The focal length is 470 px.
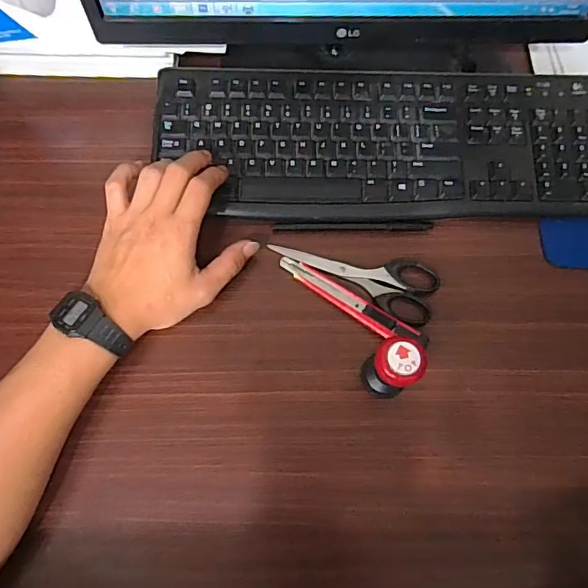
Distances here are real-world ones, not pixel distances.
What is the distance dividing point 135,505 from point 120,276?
0.588ft

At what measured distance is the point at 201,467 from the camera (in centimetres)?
37.9

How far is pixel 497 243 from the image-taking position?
17.15 inches

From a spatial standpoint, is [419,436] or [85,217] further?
[85,217]

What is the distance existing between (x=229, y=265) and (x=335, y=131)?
0.546ft

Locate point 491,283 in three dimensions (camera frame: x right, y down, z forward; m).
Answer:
(0.179, -0.009, 0.426)

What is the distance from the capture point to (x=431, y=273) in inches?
16.74

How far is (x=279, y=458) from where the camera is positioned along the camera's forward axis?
0.377m

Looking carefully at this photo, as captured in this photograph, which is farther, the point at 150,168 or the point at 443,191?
the point at 443,191

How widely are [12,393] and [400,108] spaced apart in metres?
0.409

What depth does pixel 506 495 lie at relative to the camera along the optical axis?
373 mm

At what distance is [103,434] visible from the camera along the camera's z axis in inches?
14.89

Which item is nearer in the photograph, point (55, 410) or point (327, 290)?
point (55, 410)

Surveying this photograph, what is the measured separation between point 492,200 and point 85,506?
433mm

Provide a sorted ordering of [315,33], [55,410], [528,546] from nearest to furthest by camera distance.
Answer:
[55,410]
[528,546]
[315,33]

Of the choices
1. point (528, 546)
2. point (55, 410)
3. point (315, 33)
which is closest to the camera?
point (55, 410)

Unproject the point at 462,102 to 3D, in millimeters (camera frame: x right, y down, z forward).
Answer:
(163, -185, 457)

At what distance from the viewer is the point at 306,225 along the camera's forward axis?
0.440m

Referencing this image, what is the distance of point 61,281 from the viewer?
1.373 ft

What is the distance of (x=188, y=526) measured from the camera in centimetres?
36.6

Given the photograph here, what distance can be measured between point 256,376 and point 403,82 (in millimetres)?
316

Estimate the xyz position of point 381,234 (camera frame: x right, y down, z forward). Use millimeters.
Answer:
(80, -54, 433)

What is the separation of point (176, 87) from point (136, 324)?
0.238m
